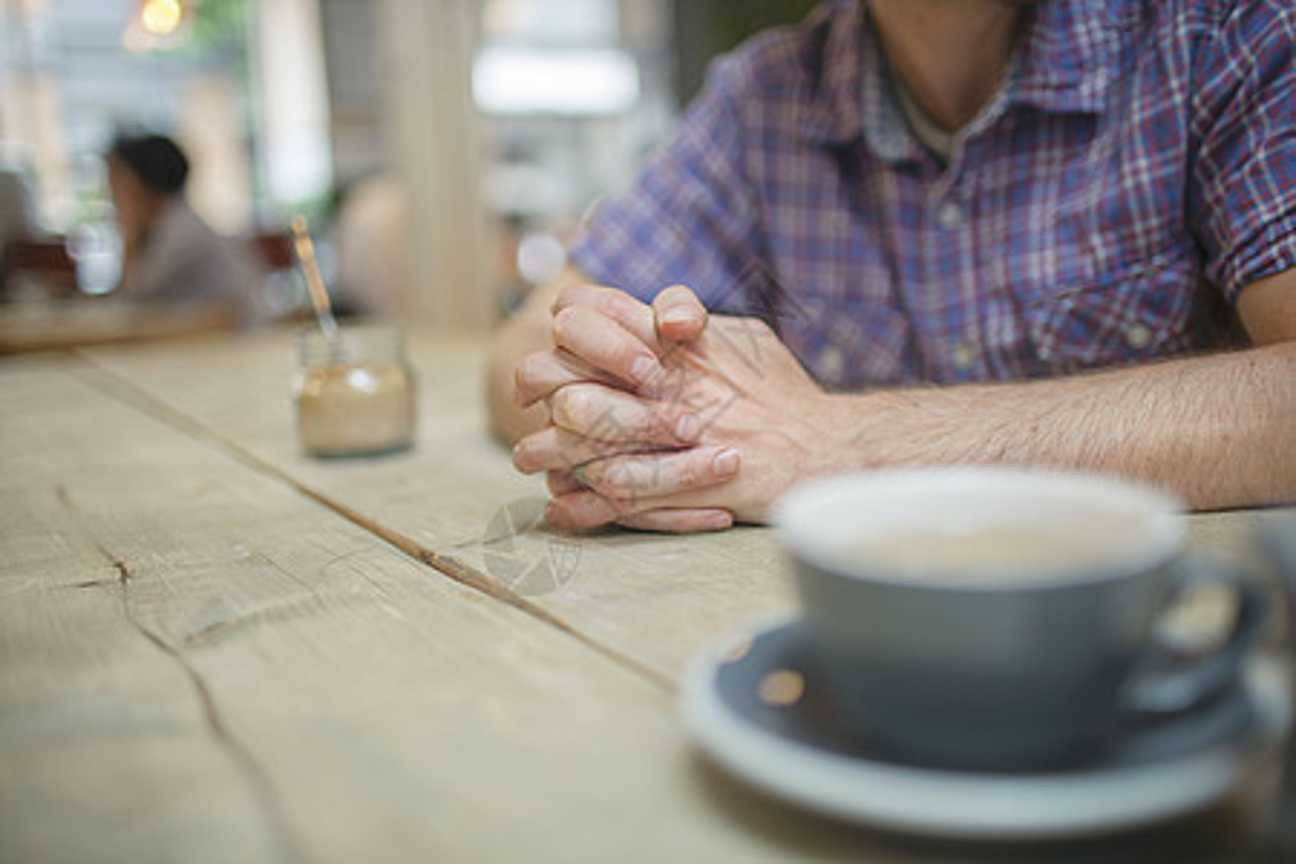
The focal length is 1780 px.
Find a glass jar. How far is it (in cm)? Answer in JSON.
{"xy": [355, 390], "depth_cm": 91.8}
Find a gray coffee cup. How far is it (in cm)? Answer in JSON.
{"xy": [1000, 612], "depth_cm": 47.8}
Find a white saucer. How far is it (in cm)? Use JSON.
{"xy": [969, 799], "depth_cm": 47.5}
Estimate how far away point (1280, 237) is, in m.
0.806
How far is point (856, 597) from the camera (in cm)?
49.0
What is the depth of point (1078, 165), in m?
0.907
